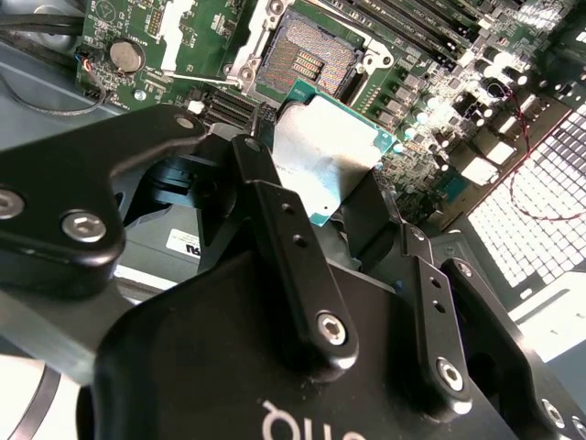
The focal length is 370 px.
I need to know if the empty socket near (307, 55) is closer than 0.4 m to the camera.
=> Yes
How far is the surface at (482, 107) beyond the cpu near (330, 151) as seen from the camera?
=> Roughly 0.117 m
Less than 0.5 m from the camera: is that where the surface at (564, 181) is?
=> Yes
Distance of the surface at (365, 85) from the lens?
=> Roughly 0.265 m
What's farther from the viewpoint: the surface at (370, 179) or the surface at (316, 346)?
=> The surface at (370, 179)
